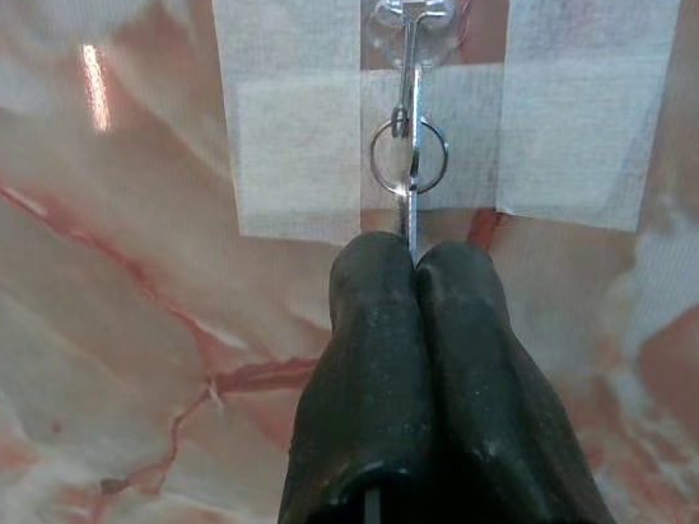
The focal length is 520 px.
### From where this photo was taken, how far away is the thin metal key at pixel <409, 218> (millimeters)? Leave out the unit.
125

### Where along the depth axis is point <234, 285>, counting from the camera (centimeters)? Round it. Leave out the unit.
15

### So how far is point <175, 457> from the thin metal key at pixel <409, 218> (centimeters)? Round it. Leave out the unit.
13

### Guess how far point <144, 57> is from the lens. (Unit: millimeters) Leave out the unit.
117

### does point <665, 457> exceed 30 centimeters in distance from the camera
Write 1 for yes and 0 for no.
0

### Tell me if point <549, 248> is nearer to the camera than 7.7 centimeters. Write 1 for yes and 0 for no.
0

